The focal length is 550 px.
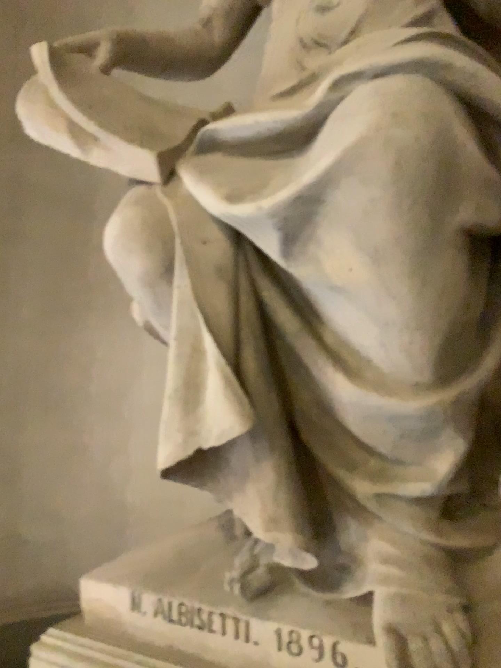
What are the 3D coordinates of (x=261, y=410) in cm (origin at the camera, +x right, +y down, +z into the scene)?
(2, 17, 120)

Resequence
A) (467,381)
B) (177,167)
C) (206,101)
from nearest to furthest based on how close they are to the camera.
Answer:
(467,381) → (177,167) → (206,101)

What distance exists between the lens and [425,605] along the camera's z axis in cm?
114

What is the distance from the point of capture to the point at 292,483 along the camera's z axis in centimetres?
123

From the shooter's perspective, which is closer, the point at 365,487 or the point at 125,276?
the point at 365,487

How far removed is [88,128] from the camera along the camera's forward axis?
1.40m

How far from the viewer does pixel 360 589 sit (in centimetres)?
125

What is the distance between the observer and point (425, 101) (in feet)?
3.33

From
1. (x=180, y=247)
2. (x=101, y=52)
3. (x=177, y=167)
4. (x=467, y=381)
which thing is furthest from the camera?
(x=101, y=52)

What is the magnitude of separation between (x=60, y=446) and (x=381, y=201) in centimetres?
194

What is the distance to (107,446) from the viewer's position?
247cm

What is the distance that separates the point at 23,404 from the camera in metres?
2.38

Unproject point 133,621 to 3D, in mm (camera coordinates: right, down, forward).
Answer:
(-322, 787, 1492)

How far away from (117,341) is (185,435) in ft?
4.68

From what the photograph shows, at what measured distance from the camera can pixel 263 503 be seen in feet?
3.85

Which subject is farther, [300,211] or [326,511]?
[326,511]

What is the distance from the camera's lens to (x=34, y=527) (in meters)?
2.35

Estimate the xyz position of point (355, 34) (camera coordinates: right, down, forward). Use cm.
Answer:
(30, -85, 157)

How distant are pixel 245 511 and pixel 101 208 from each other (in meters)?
1.85

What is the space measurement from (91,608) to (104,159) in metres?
1.25

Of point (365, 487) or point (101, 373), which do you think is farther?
point (101, 373)

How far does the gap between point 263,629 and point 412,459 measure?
536 mm

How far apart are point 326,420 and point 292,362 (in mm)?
163
